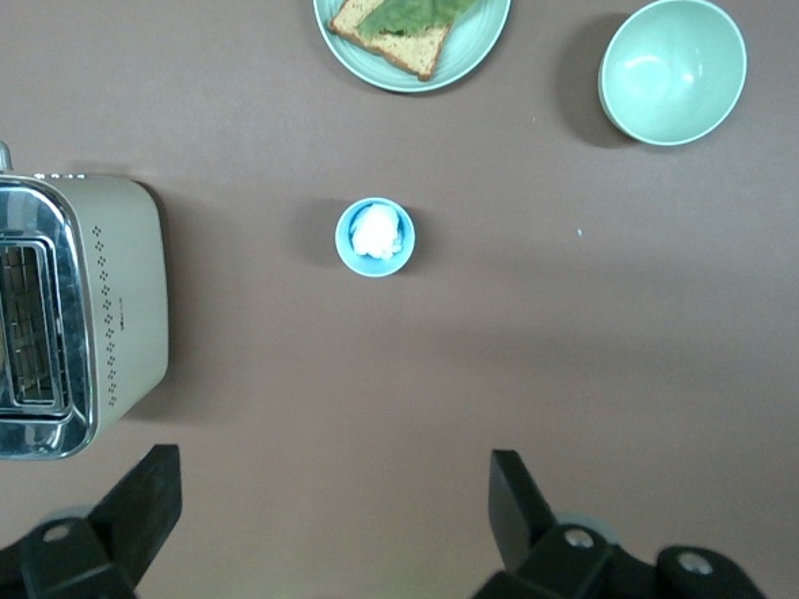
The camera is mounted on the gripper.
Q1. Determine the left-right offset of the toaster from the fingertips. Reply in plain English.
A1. My estimate is 239 millimeters left.

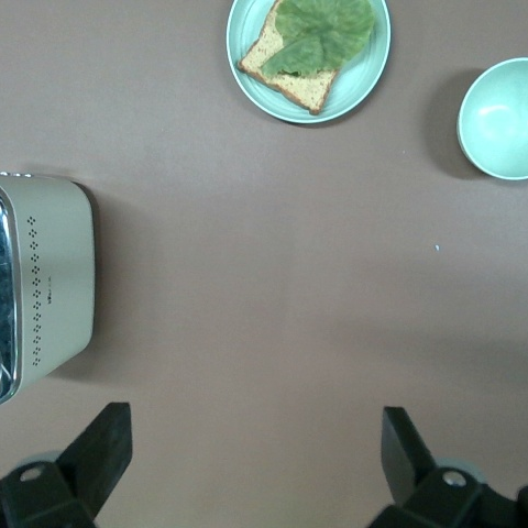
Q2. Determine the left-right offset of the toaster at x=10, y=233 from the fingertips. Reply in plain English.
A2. My estimate is 262 millimeters left.

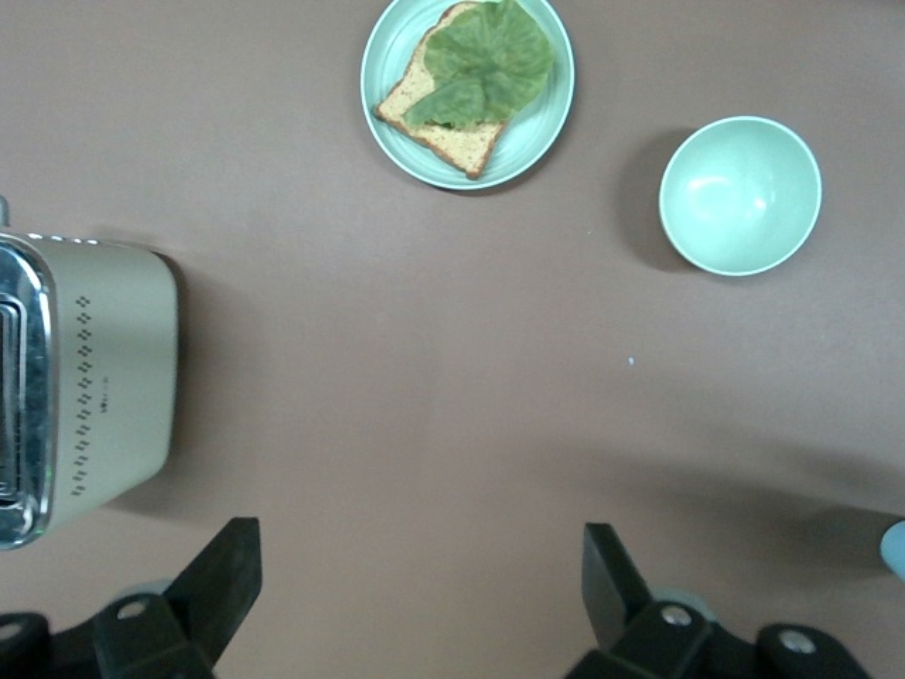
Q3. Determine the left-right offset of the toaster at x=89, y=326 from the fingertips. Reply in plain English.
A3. My estimate is 287 millimeters left.

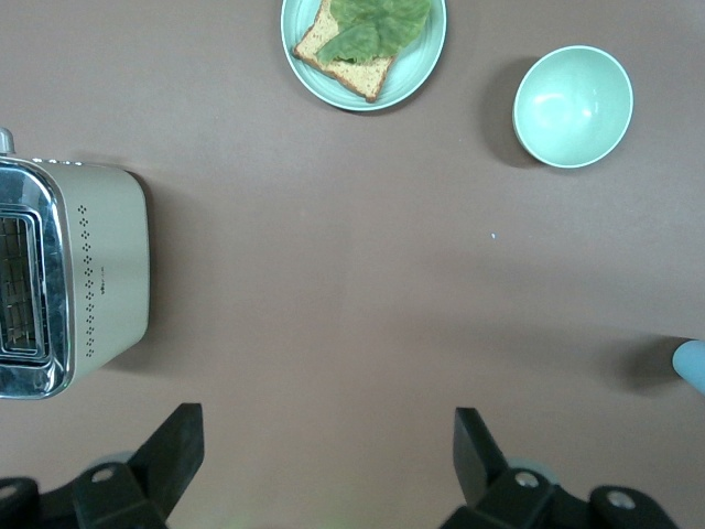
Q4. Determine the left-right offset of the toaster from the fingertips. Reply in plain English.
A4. My estimate is 275 millimeters left.

